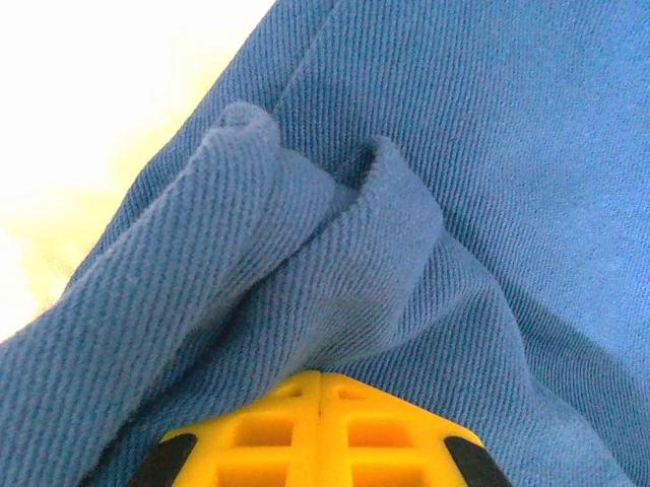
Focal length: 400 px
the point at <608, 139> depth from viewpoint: 117 millimeters.
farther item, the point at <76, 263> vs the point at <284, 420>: The point at <76, 263>.
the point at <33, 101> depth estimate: 94 millimeters.
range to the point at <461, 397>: 91 millimeters.
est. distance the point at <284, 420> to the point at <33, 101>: 93 millimeters.
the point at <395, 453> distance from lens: 60 millimeters.
